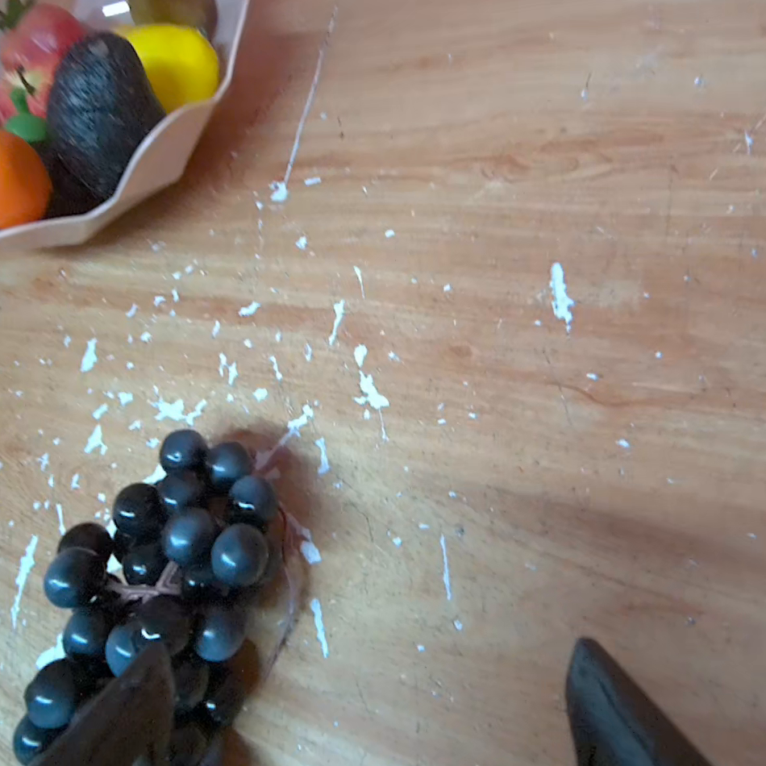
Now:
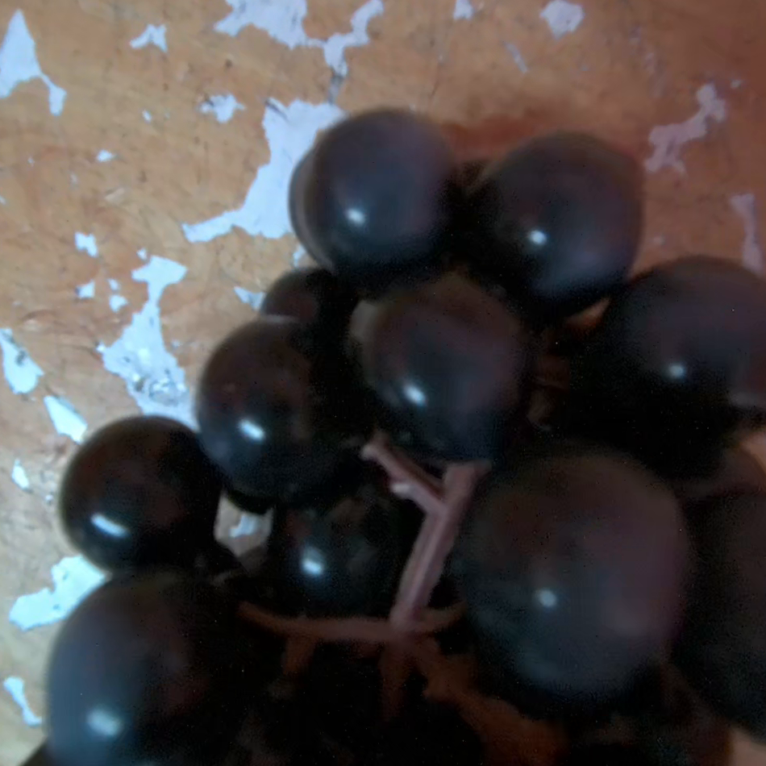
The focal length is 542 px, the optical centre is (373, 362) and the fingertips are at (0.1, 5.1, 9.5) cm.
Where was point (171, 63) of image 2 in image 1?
[140, 431]
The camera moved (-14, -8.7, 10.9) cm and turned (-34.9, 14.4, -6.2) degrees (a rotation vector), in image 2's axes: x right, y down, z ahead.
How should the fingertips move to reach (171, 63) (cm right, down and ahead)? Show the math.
Same point in image 1: (140, 431)
Lens distortion: small
With the camera's turn undone = (140, 431) rotated by (34.9, -14.4, 6.2) degrees = (-90, 10)
Shift in x = -90 - 171 = -261 px
Pixels from centre = -90 - 373 = -463 px
Depth = (focal length * move right - pixels from centre * move ahead) / shift = (542 * (-14) - (-463) * 10.9) / (-261) = (-7588 - (-5046.7)) / (-261) = -2541.3 / (-261) = 9.7 cm
Right of the camera ~ -3.6 cm
Down from the camera ~ -5.0 cm
Offset = (right, down, depth) - fingertips = (-3.6, -5.0, 9.7) - (0.1, 5.1, 9.5) = (-3.7, -10.1, 0.2) cm
If I closed now, would that point be between the fingertips? no
